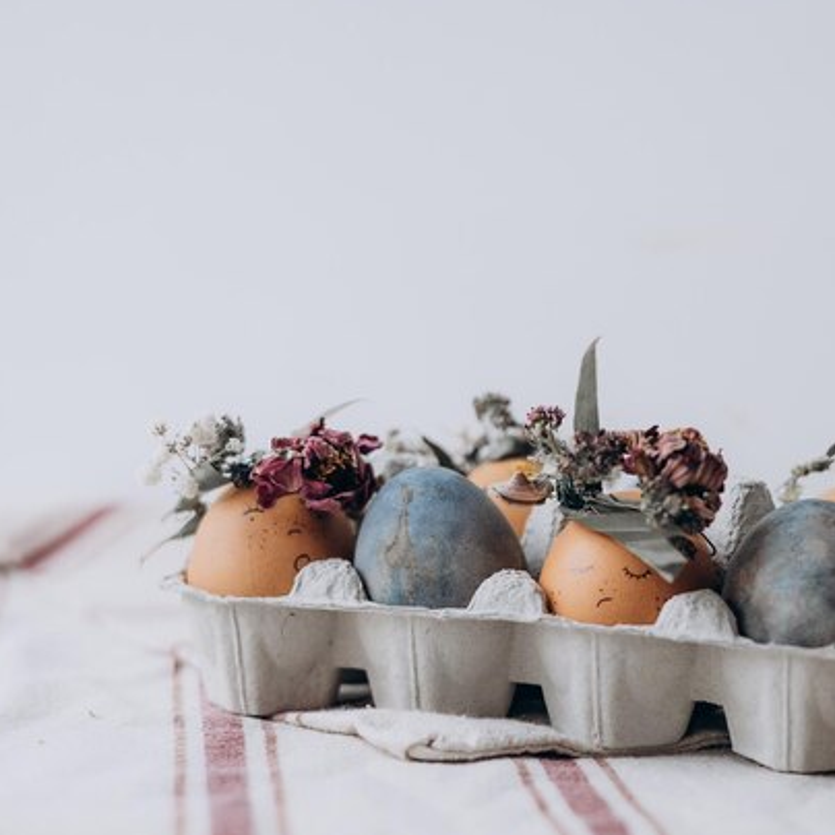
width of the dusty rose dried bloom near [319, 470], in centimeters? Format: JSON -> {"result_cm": 3.4}
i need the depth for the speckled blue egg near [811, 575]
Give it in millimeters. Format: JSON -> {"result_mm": 562}
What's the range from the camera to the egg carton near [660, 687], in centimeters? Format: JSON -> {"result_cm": 58.0}
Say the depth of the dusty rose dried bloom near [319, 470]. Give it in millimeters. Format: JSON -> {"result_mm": 629}
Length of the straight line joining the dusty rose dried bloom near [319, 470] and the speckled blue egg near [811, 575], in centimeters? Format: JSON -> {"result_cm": 15.1}
